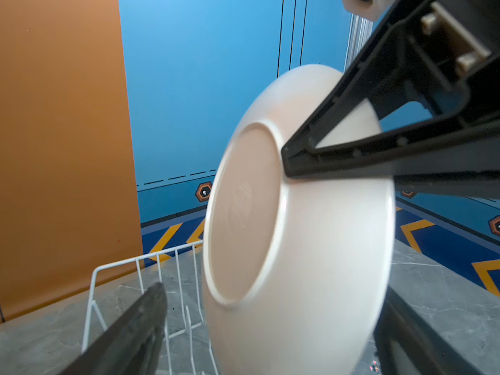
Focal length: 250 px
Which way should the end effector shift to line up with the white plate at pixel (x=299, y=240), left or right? Right.
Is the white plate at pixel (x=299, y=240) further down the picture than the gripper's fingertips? No.
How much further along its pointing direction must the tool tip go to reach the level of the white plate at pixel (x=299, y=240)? Approximately 1.0 centimetres.
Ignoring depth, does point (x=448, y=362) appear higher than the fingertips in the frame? No.
